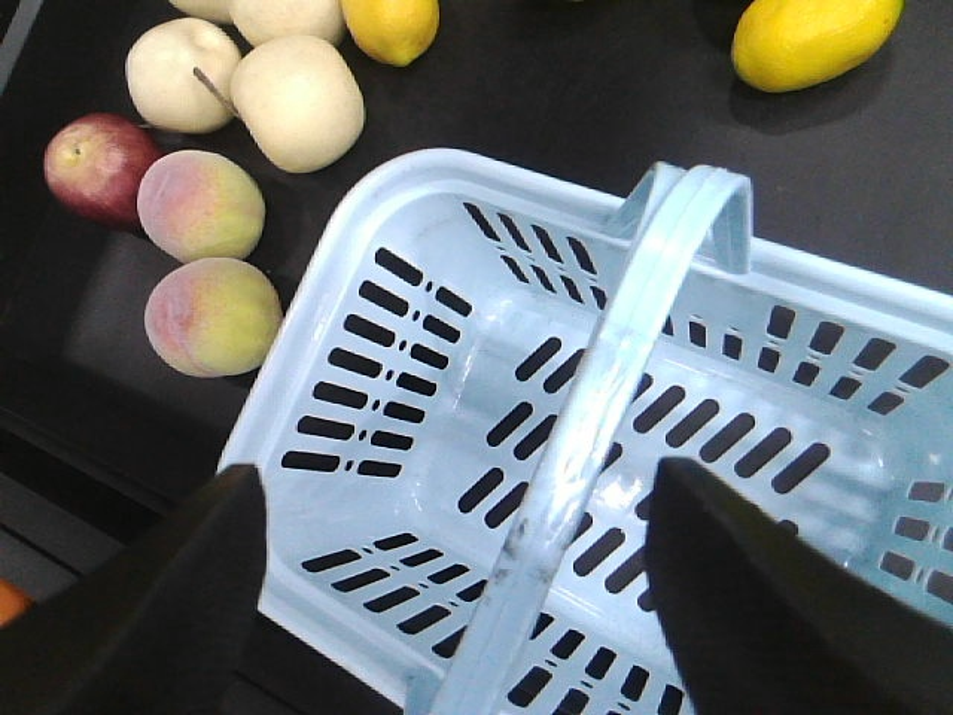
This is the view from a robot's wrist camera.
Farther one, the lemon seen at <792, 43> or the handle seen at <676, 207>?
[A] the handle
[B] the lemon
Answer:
[B]
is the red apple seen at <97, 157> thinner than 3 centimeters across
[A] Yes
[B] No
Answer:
[B]
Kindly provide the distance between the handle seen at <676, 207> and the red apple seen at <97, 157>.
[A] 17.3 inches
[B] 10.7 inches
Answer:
[A]
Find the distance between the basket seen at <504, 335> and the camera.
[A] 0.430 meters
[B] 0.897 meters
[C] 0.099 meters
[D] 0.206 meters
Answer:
[A]
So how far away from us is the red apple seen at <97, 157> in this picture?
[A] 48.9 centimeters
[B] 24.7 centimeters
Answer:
[A]
